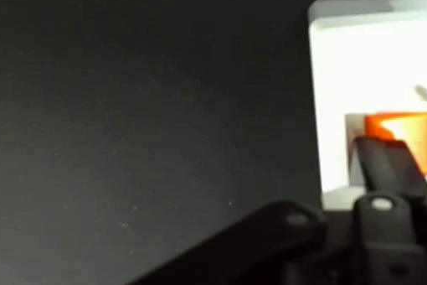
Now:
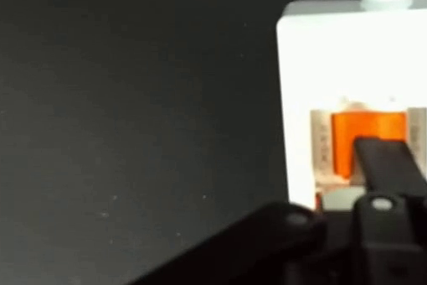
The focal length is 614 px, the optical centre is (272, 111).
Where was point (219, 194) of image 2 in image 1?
[240, 199]
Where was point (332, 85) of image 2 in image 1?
[367, 86]
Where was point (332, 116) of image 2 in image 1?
[366, 119]
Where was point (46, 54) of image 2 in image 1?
[53, 61]
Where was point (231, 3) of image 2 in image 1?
[250, 2]
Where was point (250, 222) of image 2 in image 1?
on the gripper
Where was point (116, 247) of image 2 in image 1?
[132, 257]
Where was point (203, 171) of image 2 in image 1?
[223, 176]
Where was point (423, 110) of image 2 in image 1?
out of view
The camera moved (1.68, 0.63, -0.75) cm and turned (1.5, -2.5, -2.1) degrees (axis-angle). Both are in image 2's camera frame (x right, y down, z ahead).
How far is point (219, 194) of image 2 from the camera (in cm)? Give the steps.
Same point in image 1: (240, 199)
Lens distortion: small
With the camera's turn undone = (240, 199) rotated by (-1.5, 2.5, 2.1) degrees = (263, 215)
Disparity in x = 263 - 219 = 44 px
Pixels from centre = 263 - 272 = -9 px
Depth = (focal length * move right - pixels from centre * move ahead) / disparity = (614 * 1.68 - (-9) * (-0.75)) / 44 = (1031.52 - 6.75) / 44 = 1024.77 / 44 = 23.3 cm
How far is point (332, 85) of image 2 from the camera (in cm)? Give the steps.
Same point in image 1: (367, 86)
Lens distortion: small
With the camera's turn undone = (367, 86) rotated by (-1.5, 2.5, 2.1) degrees = (395, 106)
Disparity in x = 395 - 332 = 63 px
Pixels from centre = 395 - 272 = 123 px
Depth = (focal length * move right - pixels from centre * move ahead) / disparity = (614 * 1.68 - 123 * (-0.75)) / 63 = (1031.52 - (-92.25)) / 63 = 1123.77 / 63 = 17.8 cm
